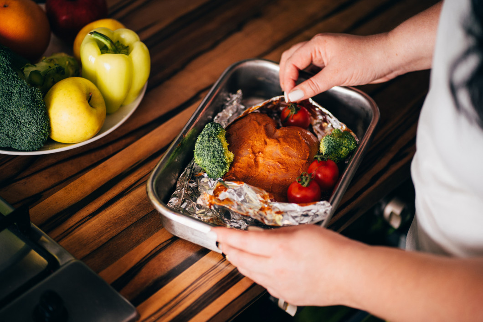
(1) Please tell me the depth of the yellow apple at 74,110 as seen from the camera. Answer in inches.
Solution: 22.2 inches.
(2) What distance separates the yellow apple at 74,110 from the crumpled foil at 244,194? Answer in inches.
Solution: 9.4 inches.
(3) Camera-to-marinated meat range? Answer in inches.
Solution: 23.0 inches.
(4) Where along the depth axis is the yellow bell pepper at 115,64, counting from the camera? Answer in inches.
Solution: 23.5 inches.
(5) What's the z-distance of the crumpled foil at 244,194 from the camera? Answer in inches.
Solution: 21.1 inches.
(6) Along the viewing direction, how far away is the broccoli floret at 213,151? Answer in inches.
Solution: 21.6 inches.
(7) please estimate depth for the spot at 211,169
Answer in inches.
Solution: 21.8 inches.
